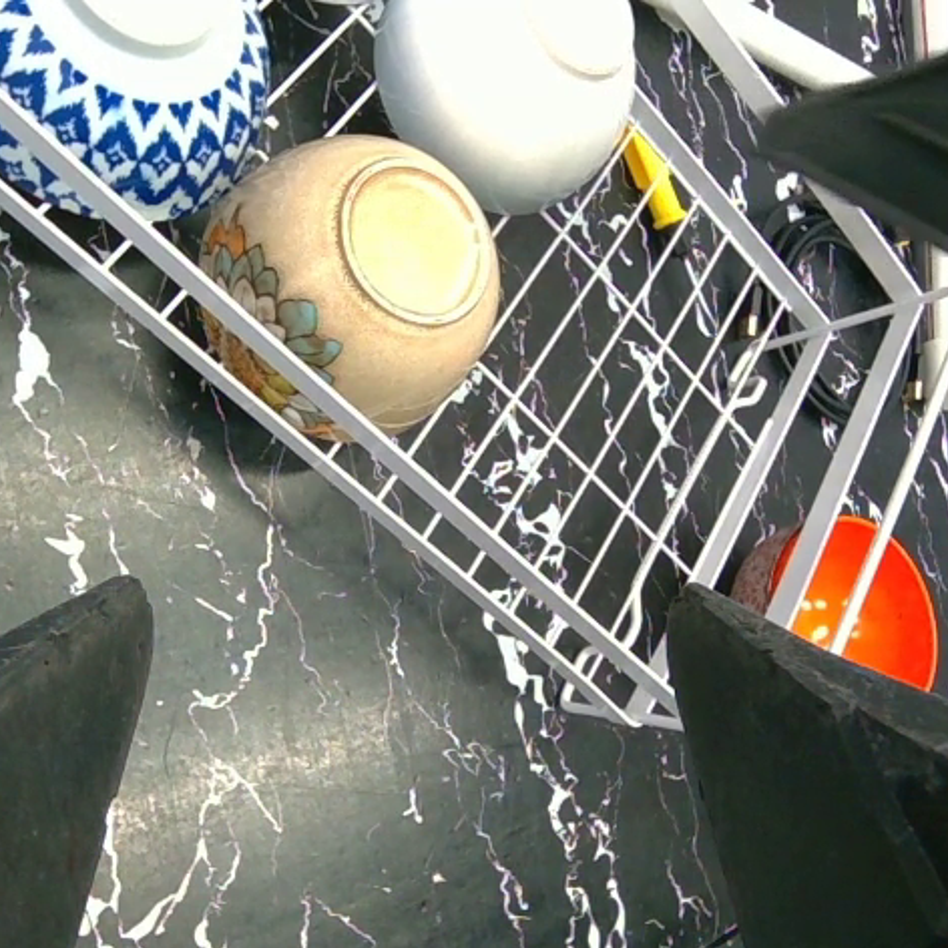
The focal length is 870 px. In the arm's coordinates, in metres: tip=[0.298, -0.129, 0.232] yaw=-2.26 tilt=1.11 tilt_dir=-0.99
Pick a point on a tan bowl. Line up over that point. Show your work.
Tan bowl: pixel (350, 242)
Going straight down, the gripper lands at: (124, 606)
Gap right in the picture ~ 0.040 m
Gap up in the picture ~ 0.115 m
Picture right, in the arm's axes = (cos(yaw), sin(yaw)) = (cos(-2.26), sin(-2.26)) = (-0.636, -0.772)
Picture up, in the arm's axes = (-sin(yaw), cos(yaw)) = (0.772, -0.636)
Move = gap right * picture right + gap up * picture up = 0.040 * (-0.636, -0.772) + 0.115 * (0.772, -0.636) = (0.063, -0.104) m
Goal = tip + move = (0.298, -0.129) + (0.063, -0.104) = (0.361, -0.233) m
Length of the move = sqrt(0.063**2 + (-0.104)**2) = 0.122 m
Lined up before moving (within 0.02 m)? 0.122 >= 0.02, so no
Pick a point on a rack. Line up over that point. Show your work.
Rack: pixel (551, 541)
Going straight down, the gripper lands at: (124, 606)
Gap right in the picture ~ 0.206 m
Gap up in the picture ~ 0.035 m
Picture right, in the arm's axes = (cos(yaw), sin(yaw)) = (cos(-2.26), sin(-2.26)) = (-0.636, -0.772)
Picture up, in the arm's axes = (-sin(yaw), cos(yaw)) = (0.772, -0.636)
Move = gap right * picture right + gap up * picture up = 0.206 * (-0.636, -0.772) + 0.035 * (0.772, -0.636) = (-0.104, -0.181) m
Goal = tip + move = (0.298, -0.129) + (-0.104, -0.181) = (0.194, -0.310) m
Length of the move = sqrt((-0.104)**2 + (-0.181)**2) = 0.209 m
Lined up before moving (within 0.02 m)? 0.209 >= 0.02, so no
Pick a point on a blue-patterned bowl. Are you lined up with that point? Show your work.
Blue-patterned bowl: pixel (137, 75)
Going straight down, the gripper lands at: (124, 606)
Gap right in the picture ~ -0.026 m
Gap up in the picture ~ 0.159 m
Picture right, in the arm's axes = (cos(yaw), sin(yaw)) = (cos(-2.26), sin(-2.26)) = (-0.636, -0.772)
Picture up, in the arm's axes = (-sin(yaw), cos(yaw)) = (0.772, -0.636)
Move = gap right * picture right + gap up * picture up = -0.026 * (-0.636, -0.772) + 0.159 * (0.772, -0.636) = (0.139, -0.081) m
Goal = tip + move = (0.298, -0.129) + (0.139, -0.081) = (0.437, -0.210) m
Length of the move = sqrt(0.139**2 + (-0.081)**2) = 0.161 m
Lined up (within 0.02 m)? 0.161 >= 0.02, so no
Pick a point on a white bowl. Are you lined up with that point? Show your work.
White bowl: pixel (503, 71)
Going straight down, the gripper lands at: (124, 606)
Gap right in the picture ~ 0.108 m
Gap up in the picture ~ 0.204 m
Picture right, in the arm's axes = (cos(yaw), sin(yaw)) = (cos(-2.26), sin(-2.26)) = (-0.636, -0.772)
Picture up, in the arm's axes = (-sin(yaw), cos(yaw)) = (0.772, -0.636)
Move = gap right * picture right + gap up * picture up = 0.108 * (-0.636, -0.772) + 0.204 * (0.772, -0.636) = (0.089, -0.213) m
Goal = tip + move = (0.298, -0.129) + (0.089, -0.213) = (0.387, -0.342) m
Length of the move = sqrt(0.089**2 + (-0.213)**2) = 0.231 m
Lined up (within 0.02 m)? 0.231 >= 0.02, so no
